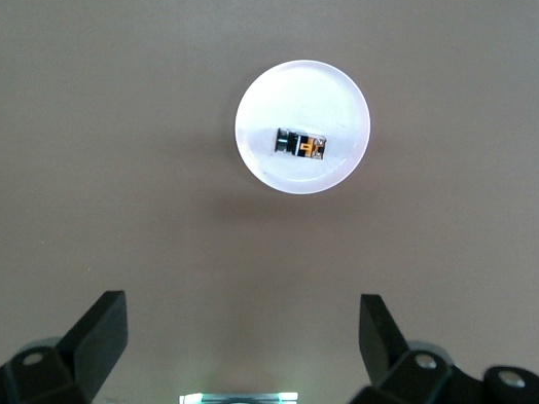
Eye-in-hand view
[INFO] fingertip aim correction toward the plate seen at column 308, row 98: 0.063 meters right / 0.098 meters up
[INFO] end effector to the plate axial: 0.399 meters
